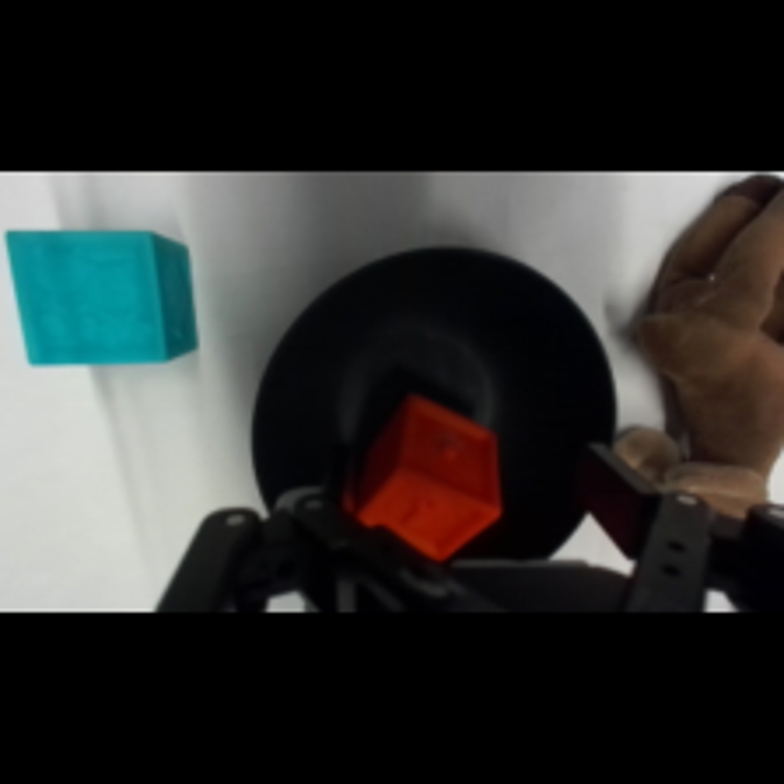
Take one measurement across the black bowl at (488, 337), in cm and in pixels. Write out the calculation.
Real span: about 17.0 cm
Edge pixels: (277, 353), (609, 439)
Apparent span = sqrt((609 - 277)^2 + (439 - 353)^2) = 343 px
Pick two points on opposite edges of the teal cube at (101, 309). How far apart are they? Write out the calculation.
Real span: about 5.7 cm
Edge pixels: (101, 232), (101, 362)
Apparent span = 362 - 232 = 130 px
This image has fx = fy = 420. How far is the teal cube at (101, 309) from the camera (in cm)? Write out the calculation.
Distance = focal length * real span / apparent span = 420 * 5.7 / 130 = 18.4 cm
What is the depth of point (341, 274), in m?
0.241
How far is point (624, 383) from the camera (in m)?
0.278
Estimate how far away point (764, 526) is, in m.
0.101
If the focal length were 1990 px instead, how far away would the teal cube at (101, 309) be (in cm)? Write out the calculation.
Distance = focal length * real span / apparent span = 1990 * 5.7 / 130 = 87.3 cm
